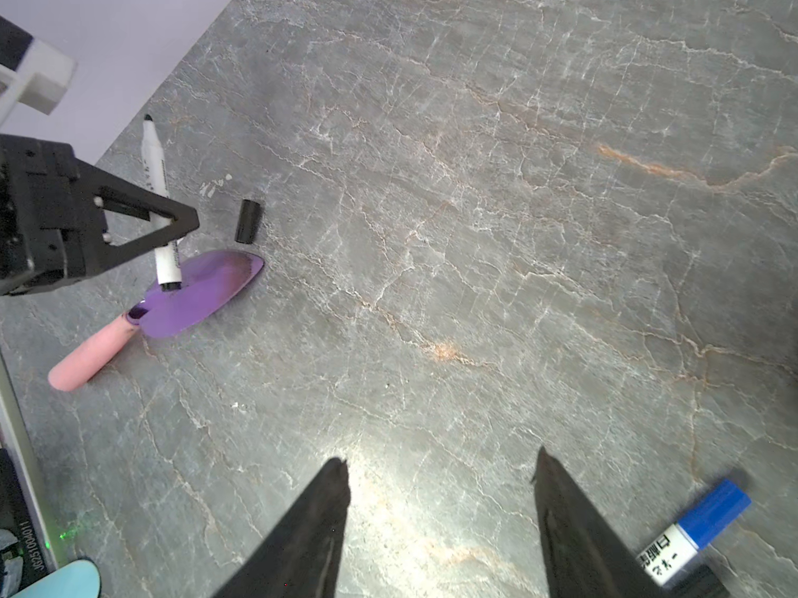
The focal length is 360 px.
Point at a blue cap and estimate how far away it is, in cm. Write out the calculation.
Pixel: (704, 522)
Endpoints: (689, 536), (739, 488)
Size in the image = √((739 − 689)² + (536 − 488)²) = 69 px
Real size ≈ 3.4 cm
Depth = focal length × real size ÷ size in the image = 360 × 3.4 ÷ 69 = 17.7 cm
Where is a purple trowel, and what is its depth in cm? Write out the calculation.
Pixel: (218, 272)
Endpoints: (57, 388), (246, 252)
Size in the image = √((246 − 57)² + (388 − 252)²) = 233 px
Real size ≈ 20.1 cm
Depth = focal length × real size ÷ size in the image = 360 × 20.1 ÷ 233 = 31.1 cm
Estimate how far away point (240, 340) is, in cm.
29.0
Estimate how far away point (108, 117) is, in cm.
39.0
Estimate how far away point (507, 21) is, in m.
0.282
